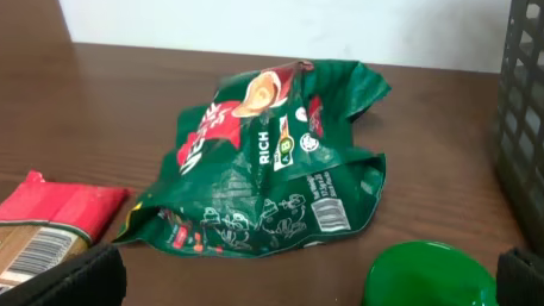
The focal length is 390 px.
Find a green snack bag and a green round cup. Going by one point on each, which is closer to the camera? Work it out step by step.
Green snack bag: at (266, 188), depth ≈ 27.2 cm
Green round cup: at (430, 304), depth ≈ 18.0 cm
Compare the depths: 18.0 < 27.2
Closer: green round cup
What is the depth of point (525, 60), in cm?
29.5
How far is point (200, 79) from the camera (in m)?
0.570
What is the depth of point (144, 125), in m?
0.461
